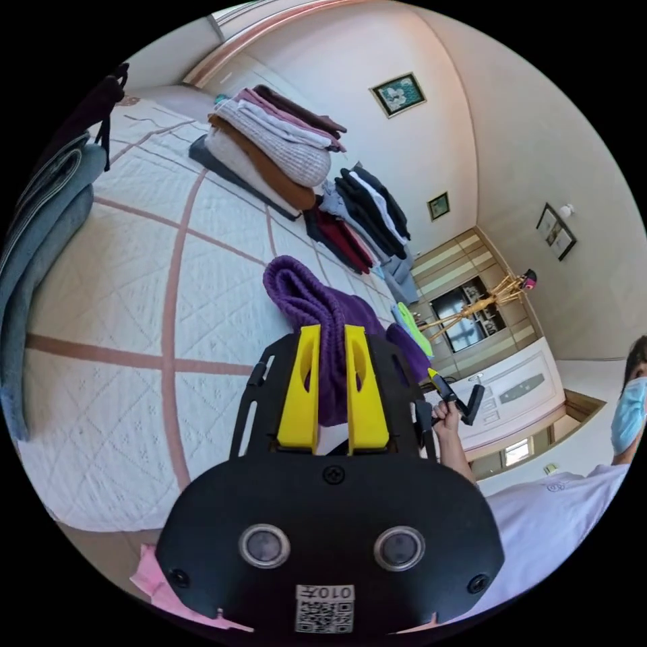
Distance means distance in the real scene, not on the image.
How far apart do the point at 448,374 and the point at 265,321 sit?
16.043ft

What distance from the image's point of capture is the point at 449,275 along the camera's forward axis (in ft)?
13.47

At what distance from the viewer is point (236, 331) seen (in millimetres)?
242

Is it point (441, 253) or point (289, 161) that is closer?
point (289, 161)

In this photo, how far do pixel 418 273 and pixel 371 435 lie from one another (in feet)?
17.80

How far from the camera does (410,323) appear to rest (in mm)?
1184

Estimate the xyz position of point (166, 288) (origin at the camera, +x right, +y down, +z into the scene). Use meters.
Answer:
(-0.192, -0.050, 0.178)

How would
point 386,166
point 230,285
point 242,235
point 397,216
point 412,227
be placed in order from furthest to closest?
1. point 412,227
2. point 386,166
3. point 397,216
4. point 242,235
5. point 230,285

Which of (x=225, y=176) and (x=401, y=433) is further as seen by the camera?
(x=225, y=176)

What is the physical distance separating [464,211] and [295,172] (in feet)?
16.05

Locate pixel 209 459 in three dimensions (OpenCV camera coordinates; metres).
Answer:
(-0.115, 0.130, 0.142)

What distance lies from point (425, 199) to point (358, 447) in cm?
416.3

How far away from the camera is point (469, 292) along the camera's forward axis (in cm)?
381.9

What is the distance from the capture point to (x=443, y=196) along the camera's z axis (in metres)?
2.73

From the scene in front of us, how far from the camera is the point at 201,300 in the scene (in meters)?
0.21

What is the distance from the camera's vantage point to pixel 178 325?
176mm

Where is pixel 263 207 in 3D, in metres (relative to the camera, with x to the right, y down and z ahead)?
(-0.182, -0.362, 0.473)

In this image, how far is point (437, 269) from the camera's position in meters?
4.30

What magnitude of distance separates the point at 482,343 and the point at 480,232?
113.14 inches

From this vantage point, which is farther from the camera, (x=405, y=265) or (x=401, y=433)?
(x=405, y=265)

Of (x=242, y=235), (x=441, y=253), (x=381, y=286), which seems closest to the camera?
(x=242, y=235)

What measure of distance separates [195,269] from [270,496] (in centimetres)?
28.4

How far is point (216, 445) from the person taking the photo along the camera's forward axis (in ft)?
0.51
